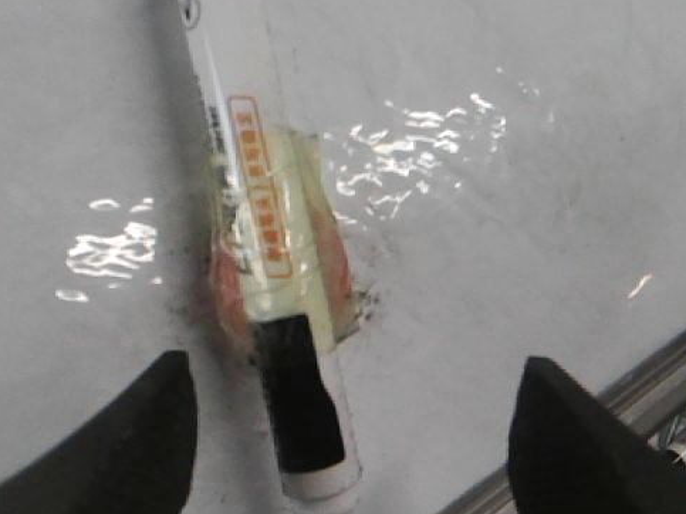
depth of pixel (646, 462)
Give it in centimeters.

It's about 8.4 centimeters away.

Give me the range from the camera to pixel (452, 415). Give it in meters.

It's 0.181 meters away.

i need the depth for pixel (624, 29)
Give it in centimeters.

22.6 centimeters, roughly.

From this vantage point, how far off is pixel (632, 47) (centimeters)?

Somewhere near 22.8 centimeters.

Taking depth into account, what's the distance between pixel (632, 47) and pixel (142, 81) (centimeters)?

Somewhere around 16.7 centimeters.

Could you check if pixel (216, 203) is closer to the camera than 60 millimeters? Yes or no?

No.

